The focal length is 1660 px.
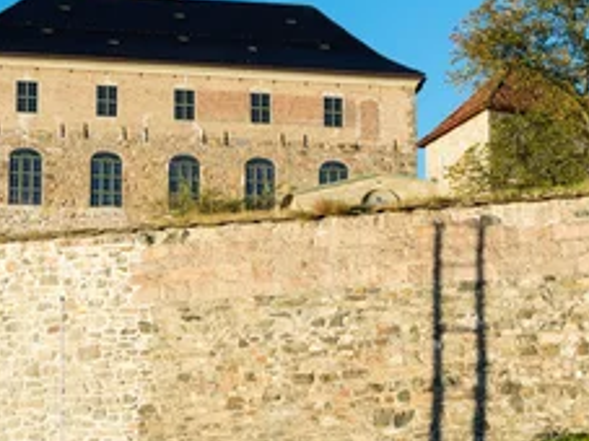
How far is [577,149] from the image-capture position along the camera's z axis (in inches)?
1795

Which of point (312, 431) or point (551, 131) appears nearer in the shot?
point (312, 431)

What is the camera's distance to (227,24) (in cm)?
7209

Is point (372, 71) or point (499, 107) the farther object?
point (372, 71)

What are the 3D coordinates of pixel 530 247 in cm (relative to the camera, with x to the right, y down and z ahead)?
(436, 51, 3056)

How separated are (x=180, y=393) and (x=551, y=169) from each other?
16787 mm

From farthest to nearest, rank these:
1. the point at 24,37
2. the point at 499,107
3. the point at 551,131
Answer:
the point at 24,37 > the point at 499,107 > the point at 551,131

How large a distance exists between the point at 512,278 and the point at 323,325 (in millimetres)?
3714

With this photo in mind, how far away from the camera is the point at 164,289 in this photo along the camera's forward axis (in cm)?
3267

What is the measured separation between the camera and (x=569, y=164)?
45.1 m

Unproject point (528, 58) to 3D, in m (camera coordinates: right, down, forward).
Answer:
(6.51, -4.53, 46.09)

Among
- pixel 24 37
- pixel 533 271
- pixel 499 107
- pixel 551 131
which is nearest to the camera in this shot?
pixel 533 271

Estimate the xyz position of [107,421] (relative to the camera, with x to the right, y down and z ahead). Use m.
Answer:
(-3.56, 3.85, 32.34)

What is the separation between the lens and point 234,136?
67.7 m

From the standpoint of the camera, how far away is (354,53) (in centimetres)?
7092

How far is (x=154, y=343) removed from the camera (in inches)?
1277

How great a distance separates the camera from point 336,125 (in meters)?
68.7

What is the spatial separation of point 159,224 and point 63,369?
133 inches

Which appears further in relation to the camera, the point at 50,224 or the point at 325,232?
the point at 50,224

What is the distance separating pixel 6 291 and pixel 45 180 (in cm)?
3177

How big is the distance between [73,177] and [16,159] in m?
2.28

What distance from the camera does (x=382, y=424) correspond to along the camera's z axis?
30702 millimetres

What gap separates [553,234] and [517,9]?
17.1m
